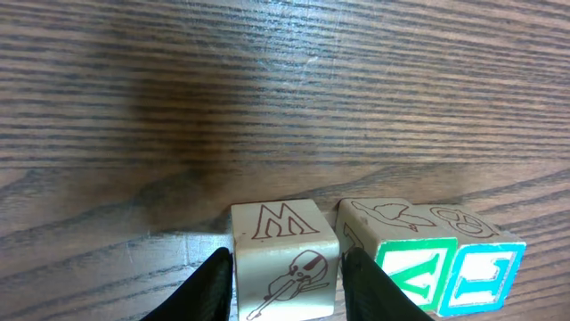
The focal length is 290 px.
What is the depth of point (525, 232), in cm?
14.4
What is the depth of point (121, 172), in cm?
9.3
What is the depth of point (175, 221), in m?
0.102
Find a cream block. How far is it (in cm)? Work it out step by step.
Pixel: (284, 259)
Edges: (234, 264), (338, 257)
Size in pixels = sqrt((338 - 234)^2 + (264 - 257)^2) = 104 px
Actual size ≈ 3.0 cm
Distance = focal length * actual size / size in pixels = 290 * 3.0 / 104 = 8.4 cm
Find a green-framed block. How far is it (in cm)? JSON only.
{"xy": [405, 259], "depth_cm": 9.0}
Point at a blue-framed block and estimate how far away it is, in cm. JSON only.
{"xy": [486, 267], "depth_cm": 9.9}
